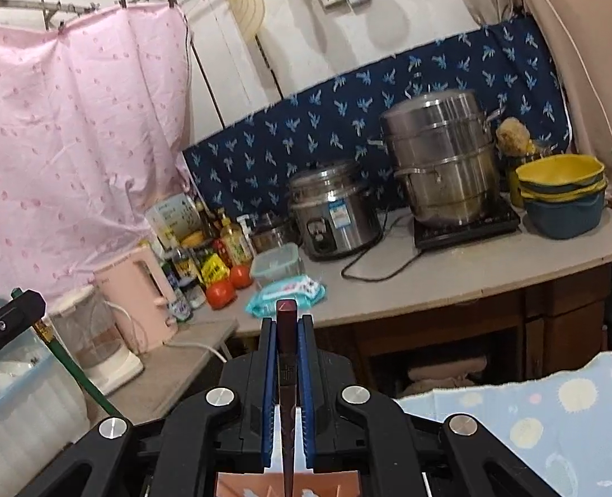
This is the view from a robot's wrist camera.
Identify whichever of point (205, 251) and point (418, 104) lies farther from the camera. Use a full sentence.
Of point (205, 251) and point (418, 104), the more distant from the viewpoint is point (205, 251).
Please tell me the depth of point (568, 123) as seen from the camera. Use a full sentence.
The distance from the camera to point (568, 123) is 79.6 cm.
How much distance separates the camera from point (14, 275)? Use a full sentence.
The distance between the lens and point (14, 275) is 62.9 cm.
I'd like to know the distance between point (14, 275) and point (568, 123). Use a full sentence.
A string stretched from point (14, 275) to point (568, 123) would measure 161.0 cm.
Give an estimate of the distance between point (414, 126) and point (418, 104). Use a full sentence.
Going straight from point (414, 126) to point (418, 104) covers 5.4 cm.
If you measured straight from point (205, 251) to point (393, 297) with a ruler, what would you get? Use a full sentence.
Between point (205, 251) and point (393, 297), the distance is 72.0 cm.
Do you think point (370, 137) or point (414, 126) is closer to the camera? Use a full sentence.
Of point (414, 126) and point (370, 137), the one nearer the lens is point (414, 126).
